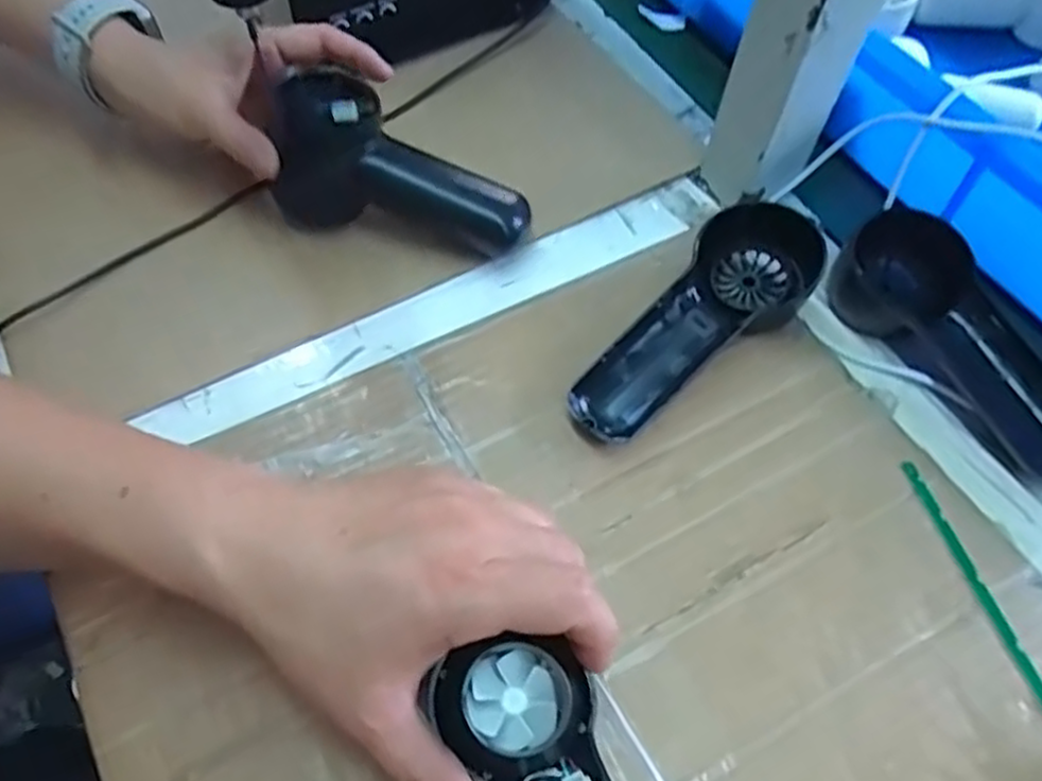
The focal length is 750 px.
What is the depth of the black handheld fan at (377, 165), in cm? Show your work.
Endpoints: (270, 188), (530, 223)
True span: about 14.7 cm
Apparent span = sqrt((530 - 270)^2 + (223 - 188)^2) = 262 px
Depth = focal length * true span / apparent span = 750 * 14.7 / 262 = 42.1 cm
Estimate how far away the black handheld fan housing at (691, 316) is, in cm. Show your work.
Endpoints: (794, 209), (603, 442)
True span: about 15.1 cm
Apparent span = sqrt((794 - 603)^2 + (442 - 209)^2) = 301 px
Depth = focal length * true span / apparent span = 750 * 15.1 / 301 = 37.6 cm
